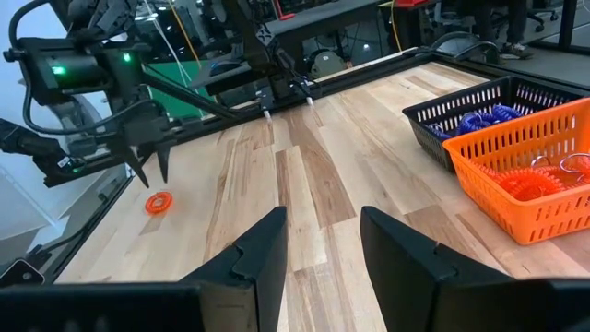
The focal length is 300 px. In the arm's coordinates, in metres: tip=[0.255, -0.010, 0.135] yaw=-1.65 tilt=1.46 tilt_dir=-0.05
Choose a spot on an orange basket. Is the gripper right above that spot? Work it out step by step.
Orange basket: at (549, 134)
Where the gripper would land: below the image
Gap right in the image ≈ 0.220 m
Gap up in the image ≈ 0.197 m
Image right, in the arm's axes = (cos(yaw), sin(yaw)) = (cos(-1.65), sin(-1.65)) = (-0.079, -0.997)
Image up, in the arm's axes = (-sin(yaw), cos(yaw)) = (0.997, -0.079)
Move = gap right · image right + gap up · image up = 0.220 · (-0.079, -0.997) + 0.197 · (0.997, -0.079) = (0.179, -0.235) m
Goal = tip + move = (0.255, -0.010) + (0.179, -0.235) = (0.434, -0.245) m
Distance to move = √(0.179² + (-0.235)²) = 0.295 m
Lined up (within 0.02 m)? 0.295 ≥ 0.02, so no
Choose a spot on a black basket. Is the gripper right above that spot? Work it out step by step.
Black basket: at (531, 97)
Where the gripper would land: below the image
Gap right in the image ≈ 0.254 m
Gap up in the image ≈ 0.277 m
Image right, in the arm's axes = (cos(yaw), sin(yaw)) = (cos(-1.65), sin(-1.65)) = (-0.079, -0.997)
Image up, in the arm's axes = (-sin(yaw), cos(yaw)) = (0.997, -0.079)
Move = gap right · image right + gap up · image up = 0.254 · (-0.079, -0.997) + 0.277 · (0.997, -0.079) = (0.256, -0.275) m
Goal = tip + move = (0.255, -0.010) + (0.256, -0.275) = (0.511, -0.285) m
Distance to move = √(0.256² + (-0.275)²) = 0.376 m
Lined up (within 0.02 m)? 0.376 ≥ 0.02, so no
